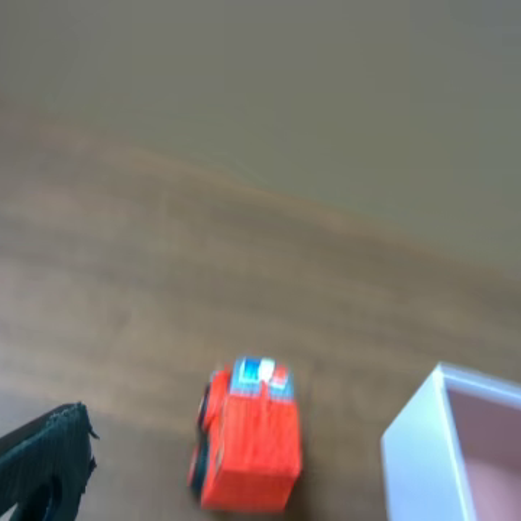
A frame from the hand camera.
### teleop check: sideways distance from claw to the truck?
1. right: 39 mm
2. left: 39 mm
2

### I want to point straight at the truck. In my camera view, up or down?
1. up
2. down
2

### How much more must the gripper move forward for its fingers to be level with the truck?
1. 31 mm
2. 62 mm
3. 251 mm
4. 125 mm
4

